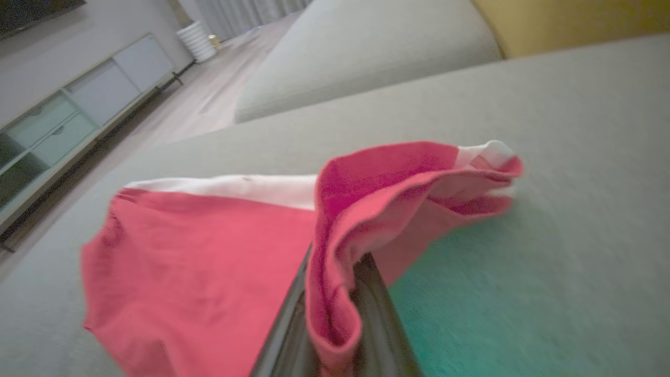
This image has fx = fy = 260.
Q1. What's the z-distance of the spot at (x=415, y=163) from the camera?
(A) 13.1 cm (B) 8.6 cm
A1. A

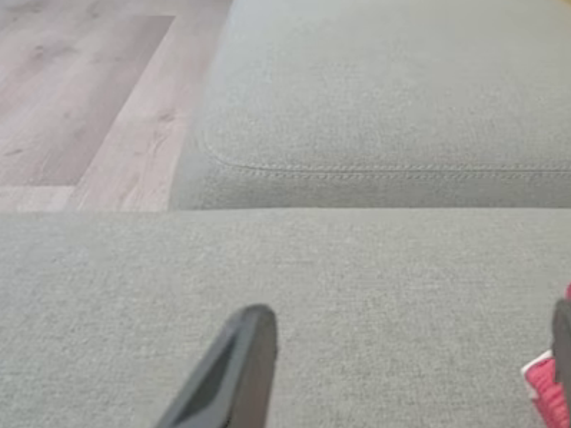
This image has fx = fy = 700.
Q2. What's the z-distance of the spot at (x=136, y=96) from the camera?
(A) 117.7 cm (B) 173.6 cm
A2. B

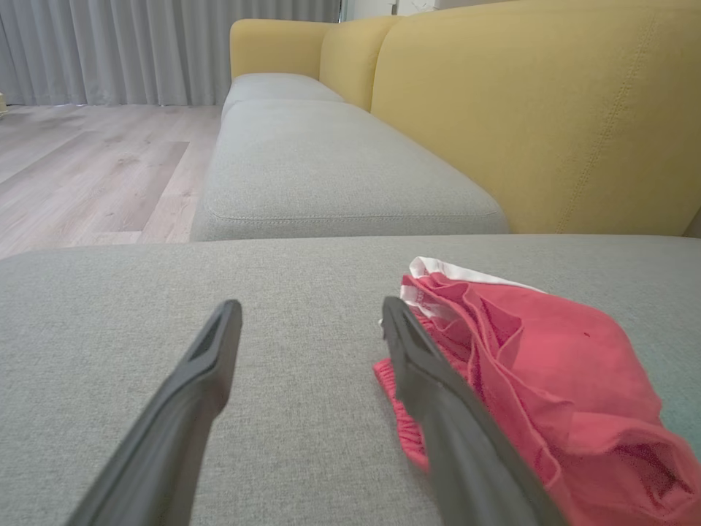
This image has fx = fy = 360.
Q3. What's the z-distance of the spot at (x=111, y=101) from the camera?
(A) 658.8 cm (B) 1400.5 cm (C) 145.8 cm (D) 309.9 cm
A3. D

